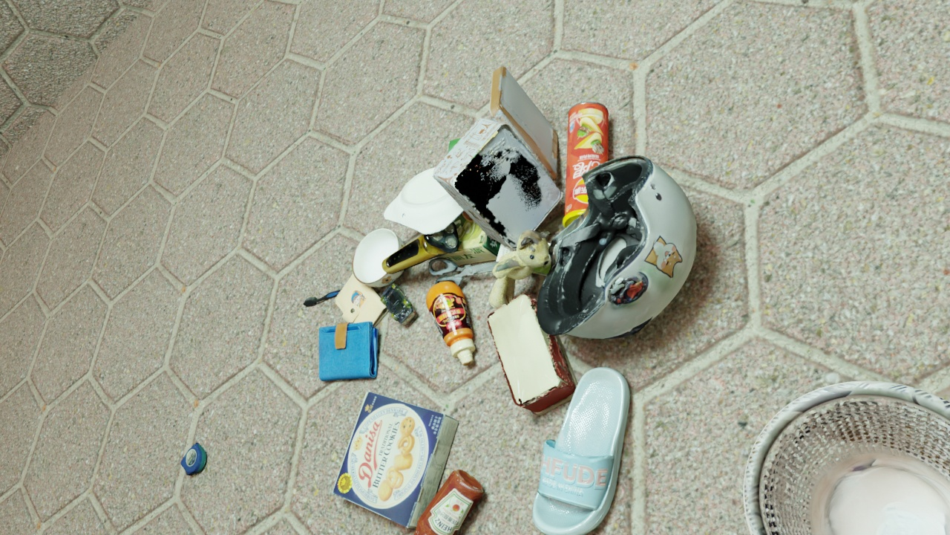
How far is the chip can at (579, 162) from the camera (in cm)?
111.5
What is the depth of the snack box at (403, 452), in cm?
112.4
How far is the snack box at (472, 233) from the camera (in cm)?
123.0
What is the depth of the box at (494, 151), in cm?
110.3
